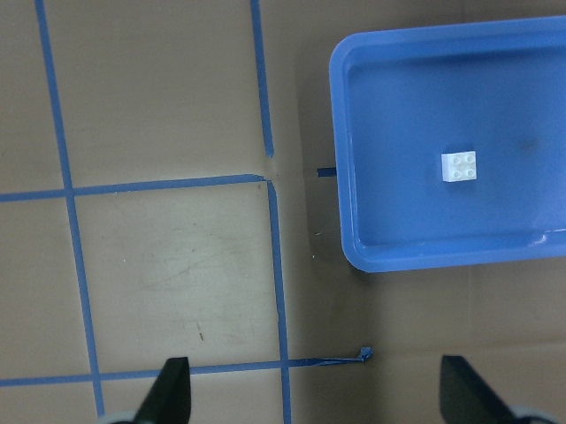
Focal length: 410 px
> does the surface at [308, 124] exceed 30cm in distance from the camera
yes
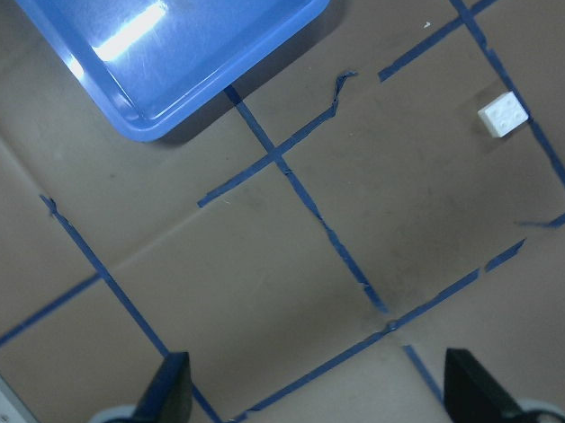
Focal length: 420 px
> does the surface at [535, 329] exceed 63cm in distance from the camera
no
